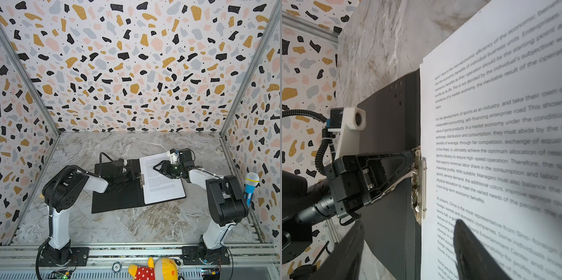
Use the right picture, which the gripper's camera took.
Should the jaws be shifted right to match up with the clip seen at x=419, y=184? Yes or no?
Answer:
yes
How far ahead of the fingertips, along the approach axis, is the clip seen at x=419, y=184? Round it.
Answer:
4 inches
